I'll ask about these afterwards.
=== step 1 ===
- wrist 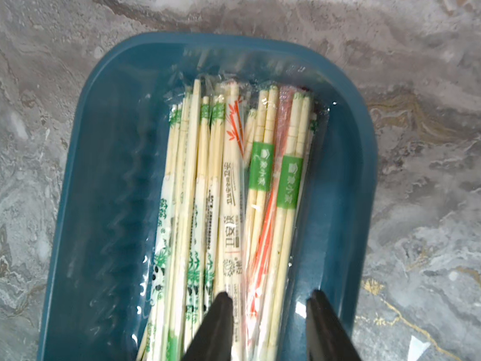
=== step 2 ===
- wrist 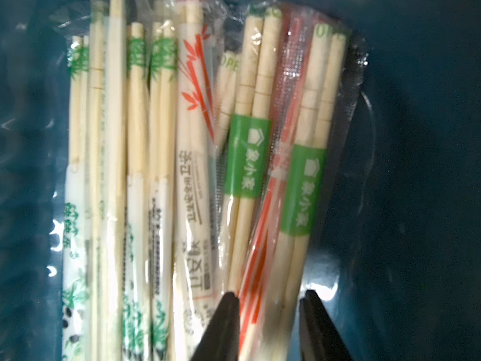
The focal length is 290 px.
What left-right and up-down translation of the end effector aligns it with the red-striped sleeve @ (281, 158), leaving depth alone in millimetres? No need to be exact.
2 millimeters right and 42 millimeters up should do it.
